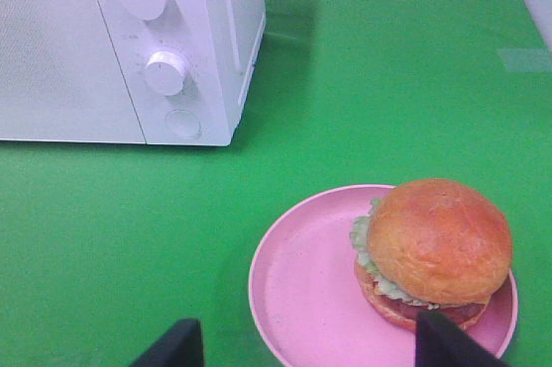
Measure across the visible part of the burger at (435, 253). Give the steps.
Real size ≈ 10.9 cm
Opposite edges: (357, 257), (512, 251)
Size in pixels = √((512 - 357)² + (257 - 251)²) = 155 px
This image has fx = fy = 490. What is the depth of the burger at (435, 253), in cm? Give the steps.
Distance from the camera = focal length × real size / size in pixels = 490 × 10.9 / 155 = 34.5 cm
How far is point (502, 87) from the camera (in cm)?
62.4
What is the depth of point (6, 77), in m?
0.481
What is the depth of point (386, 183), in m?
0.510
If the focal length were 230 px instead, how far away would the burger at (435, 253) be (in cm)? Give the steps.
Distance from the camera = focal length × real size / size in pixels = 230 × 10.9 / 155 = 16.2 cm
